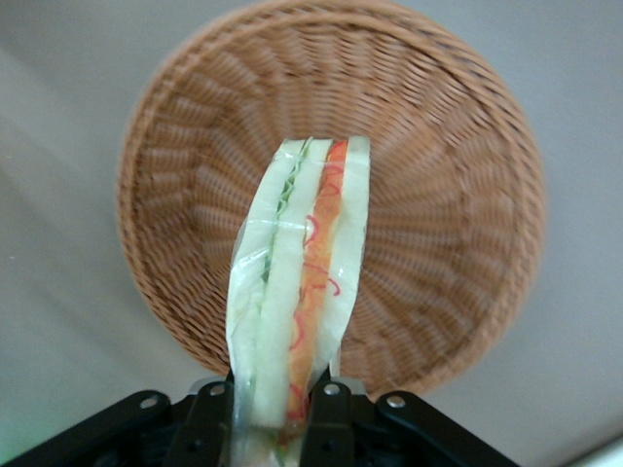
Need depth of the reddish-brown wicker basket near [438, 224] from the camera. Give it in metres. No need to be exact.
Maybe 0.28 m.

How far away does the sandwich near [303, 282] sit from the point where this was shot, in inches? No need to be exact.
I'd say 5 in.

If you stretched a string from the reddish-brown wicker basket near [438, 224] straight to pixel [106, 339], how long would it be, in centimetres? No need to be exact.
Approximately 35 cm.

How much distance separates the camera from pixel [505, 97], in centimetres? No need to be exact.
Pixel [505, 97] sits about 21 cm away.

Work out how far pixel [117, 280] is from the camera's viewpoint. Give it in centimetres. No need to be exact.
About 37 cm from the camera.

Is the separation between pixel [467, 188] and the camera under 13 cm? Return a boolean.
false

